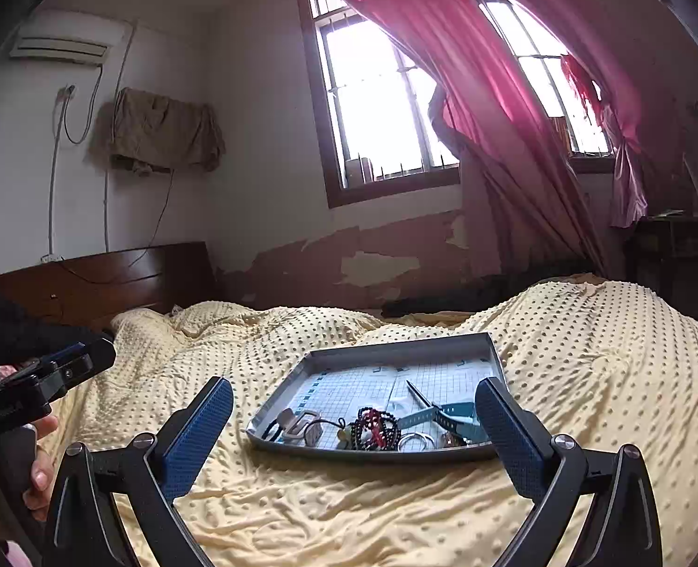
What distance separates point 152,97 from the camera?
1147 mm

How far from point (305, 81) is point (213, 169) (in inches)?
32.08

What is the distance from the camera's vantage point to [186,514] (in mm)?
196

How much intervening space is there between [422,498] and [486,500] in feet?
0.21

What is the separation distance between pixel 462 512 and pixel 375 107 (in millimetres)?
1645

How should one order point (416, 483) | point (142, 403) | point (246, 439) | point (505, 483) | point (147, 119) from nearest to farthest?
1. point (505, 483)
2. point (416, 483)
3. point (246, 439)
4. point (142, 403)
5. point (147, 119)

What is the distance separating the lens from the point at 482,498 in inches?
7.21

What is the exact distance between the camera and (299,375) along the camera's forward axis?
1.709 feet

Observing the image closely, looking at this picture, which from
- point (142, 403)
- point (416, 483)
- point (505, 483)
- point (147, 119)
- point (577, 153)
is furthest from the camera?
point (147, 119)

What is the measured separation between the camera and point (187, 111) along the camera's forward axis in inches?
55.34

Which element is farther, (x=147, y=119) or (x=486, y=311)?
(x=147, y=119)

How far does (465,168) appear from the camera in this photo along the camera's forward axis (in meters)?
1.11

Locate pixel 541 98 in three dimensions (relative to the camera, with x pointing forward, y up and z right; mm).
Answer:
(959, 935, 945)

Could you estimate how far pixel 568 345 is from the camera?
0.35 m

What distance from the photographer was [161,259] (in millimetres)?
1338

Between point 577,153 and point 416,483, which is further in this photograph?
point 577,153

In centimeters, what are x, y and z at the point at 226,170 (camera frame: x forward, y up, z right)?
(159.8, 72.0, -76.9)

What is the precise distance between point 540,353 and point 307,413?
364 millimetres

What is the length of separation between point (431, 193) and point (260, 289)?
107.1 cm

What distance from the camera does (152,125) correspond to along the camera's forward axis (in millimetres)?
1173

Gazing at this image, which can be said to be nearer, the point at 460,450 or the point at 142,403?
the point at 460,450

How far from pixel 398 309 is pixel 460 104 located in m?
1.00

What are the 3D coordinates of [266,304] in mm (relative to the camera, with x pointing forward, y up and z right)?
(1632, -118, -484)
